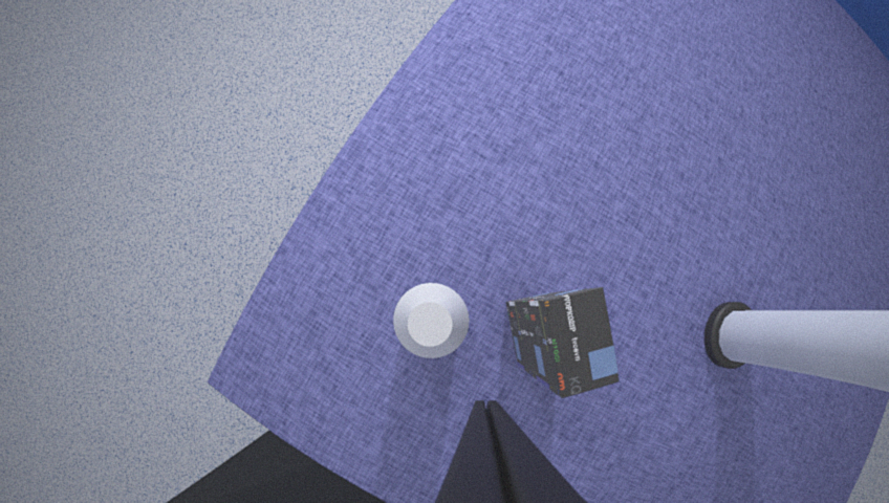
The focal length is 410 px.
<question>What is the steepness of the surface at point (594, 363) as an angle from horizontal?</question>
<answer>0 deg</answer>
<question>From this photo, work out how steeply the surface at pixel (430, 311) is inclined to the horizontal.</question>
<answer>0 deg</answer>
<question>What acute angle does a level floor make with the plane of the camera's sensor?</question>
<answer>7 deg</answer>
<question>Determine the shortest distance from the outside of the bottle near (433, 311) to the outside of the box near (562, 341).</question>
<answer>2.1in</answer>
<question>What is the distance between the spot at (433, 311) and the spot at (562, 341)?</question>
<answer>3.8in</answer>
